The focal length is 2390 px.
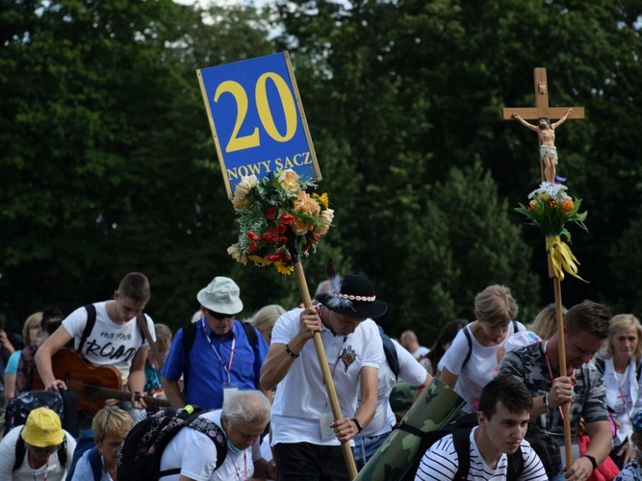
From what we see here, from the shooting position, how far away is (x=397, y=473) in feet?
38.9

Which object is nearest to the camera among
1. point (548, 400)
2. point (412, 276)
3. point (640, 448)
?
point (548, 400)

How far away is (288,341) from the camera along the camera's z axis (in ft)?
46.2

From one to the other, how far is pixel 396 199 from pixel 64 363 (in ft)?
180

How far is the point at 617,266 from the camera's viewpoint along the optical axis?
69.9 m

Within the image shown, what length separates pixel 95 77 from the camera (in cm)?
7042

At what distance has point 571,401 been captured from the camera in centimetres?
1333

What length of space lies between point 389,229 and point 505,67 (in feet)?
20.6

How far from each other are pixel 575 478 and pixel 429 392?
1314 millimetres

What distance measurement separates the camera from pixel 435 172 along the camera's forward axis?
7870 cm

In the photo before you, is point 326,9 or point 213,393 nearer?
point 213,393

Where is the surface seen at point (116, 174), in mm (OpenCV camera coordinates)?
(-6185, -1998, 72354)

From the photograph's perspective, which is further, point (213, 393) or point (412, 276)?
point (412, 276)

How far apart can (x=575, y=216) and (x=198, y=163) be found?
5648 centimetres

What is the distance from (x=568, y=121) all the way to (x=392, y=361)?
53891mm

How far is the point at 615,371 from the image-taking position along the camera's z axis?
20493mm

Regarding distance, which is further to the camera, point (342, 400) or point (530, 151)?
point (530, 151)

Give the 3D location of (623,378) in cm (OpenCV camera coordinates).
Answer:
(260, 119, 2056)

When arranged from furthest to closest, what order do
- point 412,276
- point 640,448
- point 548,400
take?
point 412,276 → point 640,448 → point 548,400

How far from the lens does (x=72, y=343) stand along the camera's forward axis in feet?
61.8

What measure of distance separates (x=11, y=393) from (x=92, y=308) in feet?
16.9

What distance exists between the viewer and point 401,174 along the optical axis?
2882 inches

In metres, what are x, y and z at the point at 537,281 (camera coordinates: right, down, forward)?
(6.05, 1.14, 66.77)
